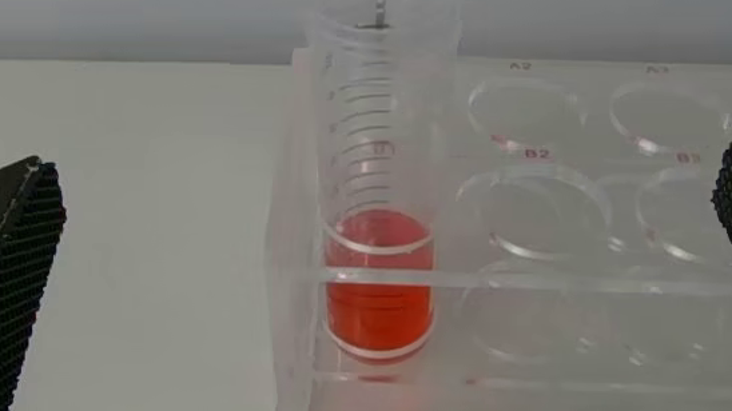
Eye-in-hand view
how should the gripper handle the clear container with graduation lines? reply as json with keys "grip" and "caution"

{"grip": "hold it gently by the upper walls", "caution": "keep it upright so nothing spills"}

How far from the camera would you say the red tube @ (384,176) is?

The depth at the red tube @ (384,176) is 21.8 centimeters.

13 centimeters — is the surface at (532,394) closer than that to the camera? True or false?

False.

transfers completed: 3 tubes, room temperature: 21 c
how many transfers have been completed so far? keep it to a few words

3 tubes

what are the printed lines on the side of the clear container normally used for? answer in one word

measuring

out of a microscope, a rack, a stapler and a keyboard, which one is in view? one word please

rack

